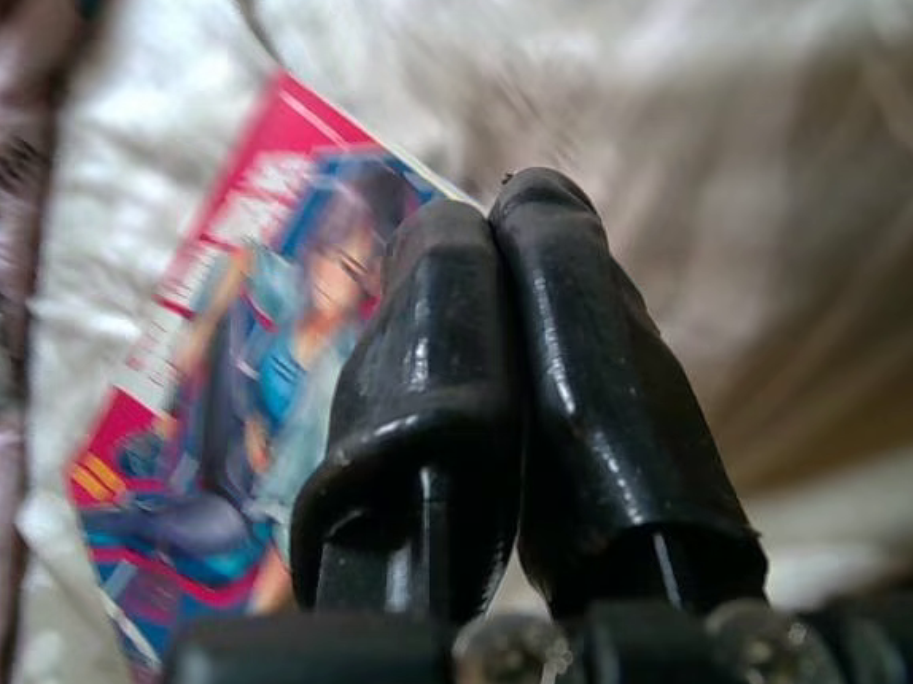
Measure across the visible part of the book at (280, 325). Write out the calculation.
Real size ≈ 19.7 cm
Edge pixels: (121, 641), (375, 137)
Apparent size = √((375 − 121)² + (641 − 137)²) = 564 px
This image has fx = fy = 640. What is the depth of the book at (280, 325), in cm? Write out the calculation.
Depth = focal length × real size ÷ apparent size = 640 × 19.7 ÷ 564 = 22.4 cm
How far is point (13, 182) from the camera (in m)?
0.442
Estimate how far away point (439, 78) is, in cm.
22.7
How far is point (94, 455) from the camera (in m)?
0.274
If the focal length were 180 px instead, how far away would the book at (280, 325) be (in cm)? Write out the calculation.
Depth = focal length × real size ÷ apparent size = 180 × 19.7 ÷ 564 = 6.3 cm
